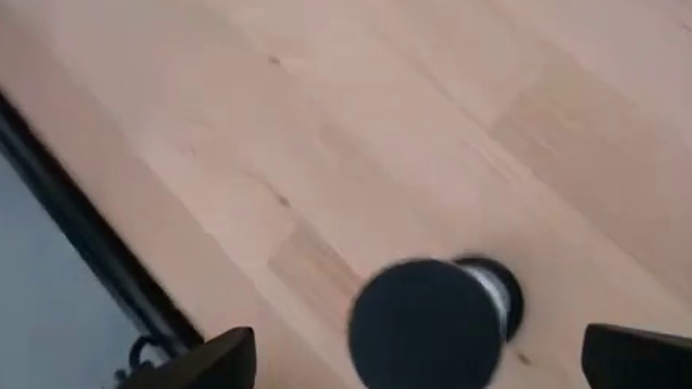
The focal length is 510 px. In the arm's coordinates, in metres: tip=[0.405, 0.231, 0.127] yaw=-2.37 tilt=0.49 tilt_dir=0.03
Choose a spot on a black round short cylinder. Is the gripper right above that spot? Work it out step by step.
Black round short cylinder: pixel (431, 325)
Where the gripper would land: (465, 325)
Offset right in the picture ≈ -0.008 m
Offset up in the picture ≈ 0.000 m
Picture right, in the arm's axes = (cos(yaw), sin(yaw)) = (cos(-2.37), sin(-2.37)) = (-0.717, -0.697)
Picture up, in the arm's axes = (-sin(yaw), cos(yaw)) = (0.697, -0.717)
Move = offset right × picture right + offset up × picture up = -0.008 × (-0.717, -0.697) + 0.000 × (0.697, -0.717) = (0.006, 0.006) m
Goal = tip + move = (0.405, 0.231) + (0.006, 0.006) = (0.411, 0.237) m
Distance to move = √(0.006² + 0.006²) = 0.008 m
Lined up (within 0.02 m)? 0.008 < 0.02, so yes
